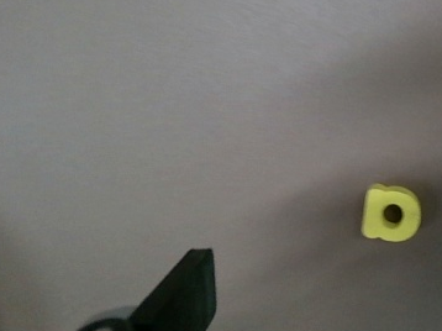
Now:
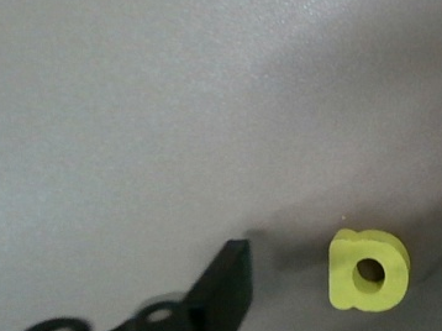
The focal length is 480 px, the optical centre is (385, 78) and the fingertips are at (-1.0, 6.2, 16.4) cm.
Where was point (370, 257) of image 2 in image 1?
[394, 203]
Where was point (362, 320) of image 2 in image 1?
[382, 248]
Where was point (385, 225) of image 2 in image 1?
[406, 181]
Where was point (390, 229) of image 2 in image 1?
[410, 185]
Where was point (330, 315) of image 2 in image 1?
[359, 243]
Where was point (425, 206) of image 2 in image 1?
[437, 172]
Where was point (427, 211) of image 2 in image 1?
[438, 175]
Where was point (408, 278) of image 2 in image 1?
[420, 220]
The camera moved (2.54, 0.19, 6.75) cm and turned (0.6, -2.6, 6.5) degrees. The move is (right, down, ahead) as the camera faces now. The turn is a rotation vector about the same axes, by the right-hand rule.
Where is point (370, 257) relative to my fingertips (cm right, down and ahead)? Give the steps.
Match in image 1: (394, 203)
Lens distortion: small
With the camera's turn undone = (394, 203) rotated by (-0.6, 2.6, -6.5) degrees = (430, 206)
Shift in x = 430 - 370 = 60 px
Pixels from centre = 430 - 385 = 45 px
Depth = (focal length * move right - pixels from centre * move ahead) / shift = (480 * 2.54 - 45 * 6.75) / 60 = (1219.2 - 303.75) / 60 = 915.45 / 60 = 15.3 cm
Right of the camera = (x - centre x) * depth / focal length = (370 - 385) * 15.3 / 480 = -0.5 cm
Down from the camera = (y - centre y) * depth / focal length = (257 - 78) * 15.3 / 480 = 5.7 cm
Offset = (right, down, depth) - fingertips = (-0.5, 5.7, 15.3) - (-1.0, 6.2, 16.4) = (0.5, -0.5, -1.1) cm
Between the fingers? yes
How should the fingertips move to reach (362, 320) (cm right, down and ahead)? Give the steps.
Match in image 1: (382, 248)
Lens distortion: small
With the camera's turn undone = (382, 248) rotated by (-0.6, 2.6, -6.5) degrees = (423, 252)
Shift in y = 252 - 320 = -68 px
Pixels from centre = 252 - 78 = 174 px
Depth = (focal length * move down - pixels from centre * move ahead) / shift = (480 * 0.19 - 174 * 6.75) / (-68) = (91.2 - 1174.5) / (-68) = -1083.3 / (-68) = 15.9 cm
Right of the camera = (x - centre x) * depth / focal length = (362 - 385) * 15.9 / 480 = -0.8 cm
Down from the camera = (y - centre y) * depth / focal length = (320 - 78) * 15.9 / 480 = 8.0 cm
Offset = (right, down, depth) - fingertips = (-0.8, 8.0, 15.9) - (-1.0, 6.2, 16.4) = (0.2, 1.8, -0.5) cm
Between the fingers? no
